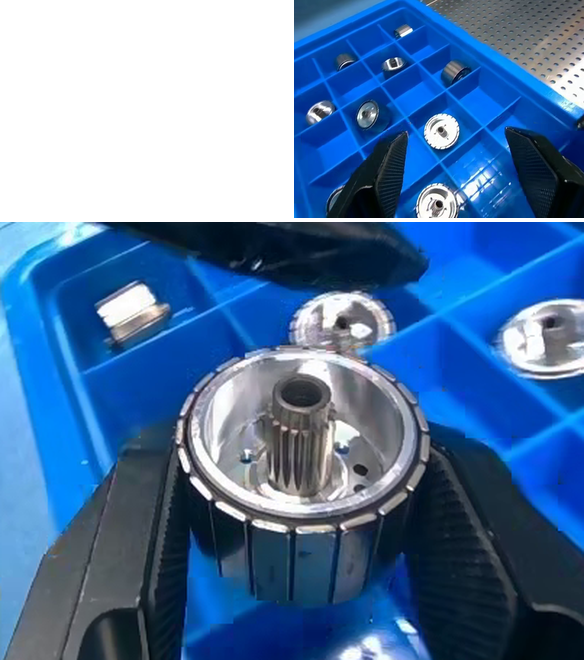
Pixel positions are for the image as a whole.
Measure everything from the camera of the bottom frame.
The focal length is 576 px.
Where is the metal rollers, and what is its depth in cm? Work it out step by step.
Position in the image: (301, 473)
Edges: (256, 595), (329, 353)
Span in pixels = √((329 − 256)² + (595 − 353)²) = 253 px
Real span ≈ 3.9 cm
Depth = focal length × real span / span in pixels = 576 × 3.9 / 253 = 8.9 cm
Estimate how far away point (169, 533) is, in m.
0.070
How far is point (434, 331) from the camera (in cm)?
18.0
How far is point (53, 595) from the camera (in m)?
0.061
